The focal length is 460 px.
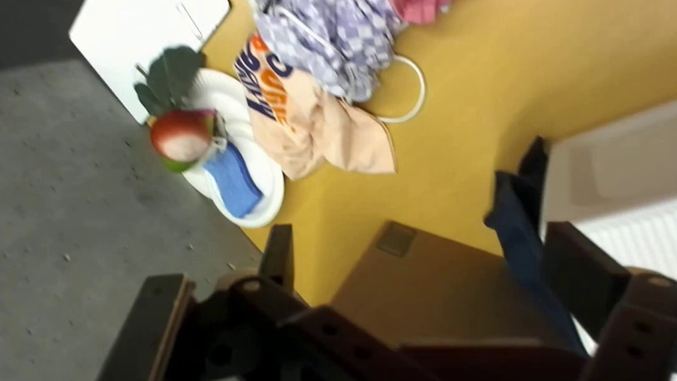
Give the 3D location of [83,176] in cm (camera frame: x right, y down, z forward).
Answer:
(-38.5, -2.2, 69.7)

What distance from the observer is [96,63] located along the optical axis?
826 mm

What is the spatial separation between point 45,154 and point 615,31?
2.484 ft

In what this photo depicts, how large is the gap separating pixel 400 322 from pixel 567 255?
15.35 inches

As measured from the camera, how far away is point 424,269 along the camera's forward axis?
0.602m

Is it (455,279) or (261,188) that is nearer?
(455,279)

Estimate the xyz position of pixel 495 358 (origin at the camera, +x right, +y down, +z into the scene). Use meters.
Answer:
(0.031, 0.033, 0.091)

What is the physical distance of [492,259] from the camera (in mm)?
632

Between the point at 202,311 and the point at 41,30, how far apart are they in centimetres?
229.4

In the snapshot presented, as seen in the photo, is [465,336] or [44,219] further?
[44,219]

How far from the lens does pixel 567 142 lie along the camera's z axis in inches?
21.41

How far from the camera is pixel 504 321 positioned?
1.728 ft

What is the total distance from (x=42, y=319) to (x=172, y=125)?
0.966 feet

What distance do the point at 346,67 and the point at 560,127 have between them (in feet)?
0.872

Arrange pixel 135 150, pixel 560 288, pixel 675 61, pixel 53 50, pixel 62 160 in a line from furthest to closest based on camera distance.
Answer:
pixel 53 50
pixel 135 150
pixel 62 160
pixel 675 61
pixel 560 288

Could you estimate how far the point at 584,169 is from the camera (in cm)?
46.1

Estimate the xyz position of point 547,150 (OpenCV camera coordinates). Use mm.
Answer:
(256, -49, 564)

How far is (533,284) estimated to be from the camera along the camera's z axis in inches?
22.15

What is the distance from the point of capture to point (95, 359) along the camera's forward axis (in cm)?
56.8

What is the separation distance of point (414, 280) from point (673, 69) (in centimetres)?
36.4

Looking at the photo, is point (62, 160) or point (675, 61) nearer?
point (675, 61)

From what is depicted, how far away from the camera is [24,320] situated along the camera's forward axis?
541 millimetres

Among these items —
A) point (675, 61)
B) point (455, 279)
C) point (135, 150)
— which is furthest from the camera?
point (135, 150)
